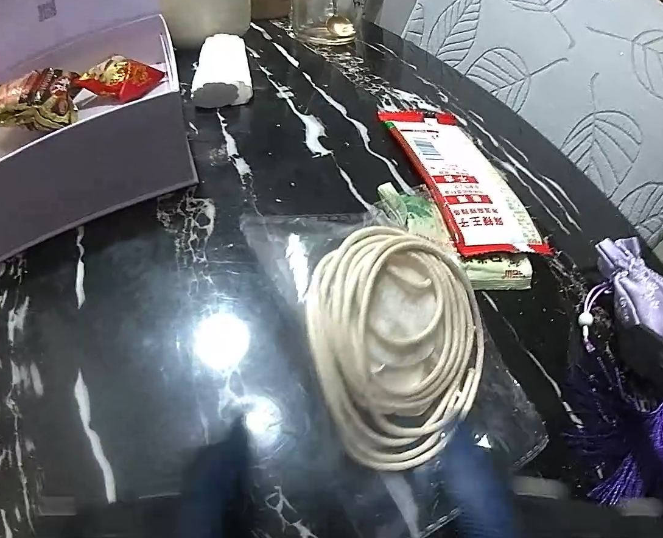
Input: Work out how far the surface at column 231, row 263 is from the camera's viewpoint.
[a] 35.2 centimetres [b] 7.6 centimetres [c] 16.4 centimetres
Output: c
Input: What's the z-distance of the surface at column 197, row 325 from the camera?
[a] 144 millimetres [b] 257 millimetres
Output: a
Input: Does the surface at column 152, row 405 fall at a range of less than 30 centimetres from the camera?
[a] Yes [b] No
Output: a
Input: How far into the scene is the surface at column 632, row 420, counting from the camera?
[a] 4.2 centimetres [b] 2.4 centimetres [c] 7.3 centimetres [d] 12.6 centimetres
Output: d
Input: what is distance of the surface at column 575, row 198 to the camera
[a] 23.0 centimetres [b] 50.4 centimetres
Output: a
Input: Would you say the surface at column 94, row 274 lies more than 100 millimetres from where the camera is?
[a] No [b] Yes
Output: b
